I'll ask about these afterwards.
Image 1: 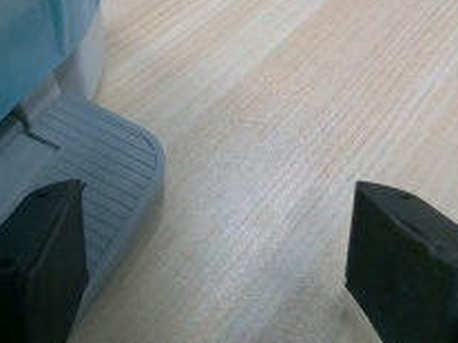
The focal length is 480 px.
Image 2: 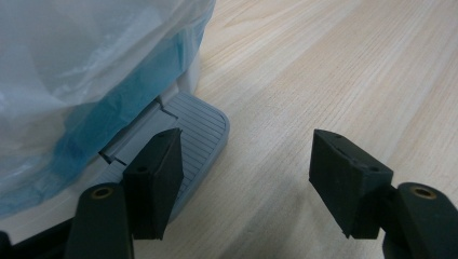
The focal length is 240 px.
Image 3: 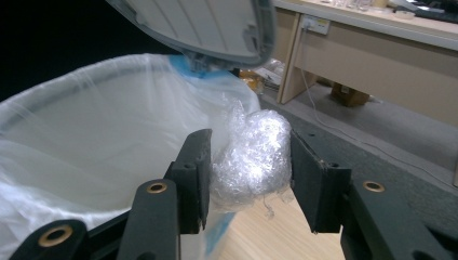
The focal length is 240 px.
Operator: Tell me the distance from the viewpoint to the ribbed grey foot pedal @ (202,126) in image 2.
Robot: approx. 12.8 cm
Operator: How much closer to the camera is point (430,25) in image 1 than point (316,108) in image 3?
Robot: 163.8 cm
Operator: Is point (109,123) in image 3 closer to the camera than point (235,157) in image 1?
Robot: no
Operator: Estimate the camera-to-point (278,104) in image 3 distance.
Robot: approx. 183.1 cm
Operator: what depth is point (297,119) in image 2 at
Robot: approx. 14.5 cm
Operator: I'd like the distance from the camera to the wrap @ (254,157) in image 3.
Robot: approx. 9.6 cm
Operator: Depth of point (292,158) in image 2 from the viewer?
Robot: approx. 12.9 cm
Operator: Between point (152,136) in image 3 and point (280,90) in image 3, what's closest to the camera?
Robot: point (152,136) in image 3
